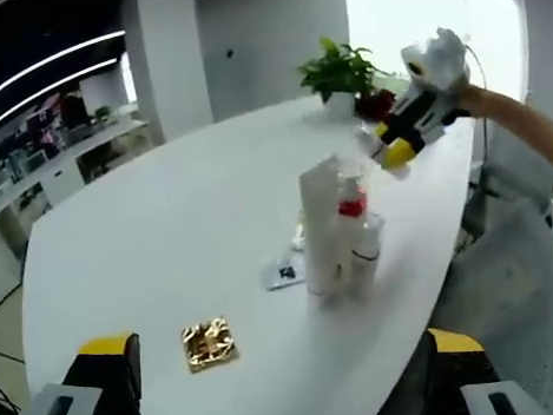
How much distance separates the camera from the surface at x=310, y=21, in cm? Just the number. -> 199.8
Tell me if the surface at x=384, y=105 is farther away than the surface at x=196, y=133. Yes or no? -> no
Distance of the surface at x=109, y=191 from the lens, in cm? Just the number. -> 72.2
